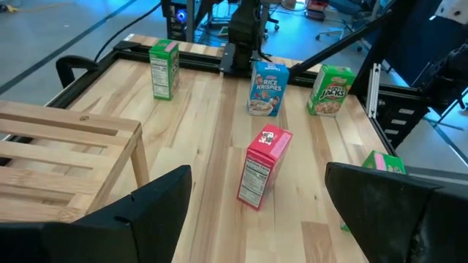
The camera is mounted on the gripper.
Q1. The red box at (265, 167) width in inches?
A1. 1.8 inches.

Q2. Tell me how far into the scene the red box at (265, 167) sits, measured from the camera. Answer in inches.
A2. 12.7 inches.

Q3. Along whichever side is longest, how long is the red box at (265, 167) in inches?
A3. 5.3 inches.

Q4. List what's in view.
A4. A wooden table, a slatted wooden rack, a red box, a blue box, green boxes, dark gripper fingers and black equipment.

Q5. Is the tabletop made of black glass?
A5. No, it's light wood.

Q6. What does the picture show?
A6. A wooden table holds several small colourful boxes and a slatted wooden rack, with dark gripper fingers in the foreground and robot equipment behind.

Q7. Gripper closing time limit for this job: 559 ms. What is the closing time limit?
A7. The gripper closing time limit is 559 ms.

